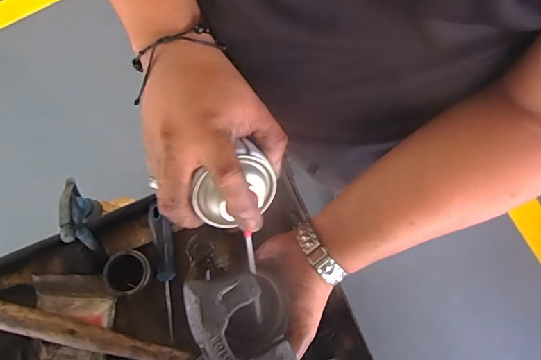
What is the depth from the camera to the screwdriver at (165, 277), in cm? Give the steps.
Edge pixels: (152, 204), (174, 341)
Real size across the line of sight ≈ 16.8 cm
Apparent size = √((174 − 152)² + (341 − 204)²) = 139 px
Focal length ≈ 410 px
Distance from the camera = focal length × real size / apparent size = 410 × 16.8 / 139 = 49.6 cm
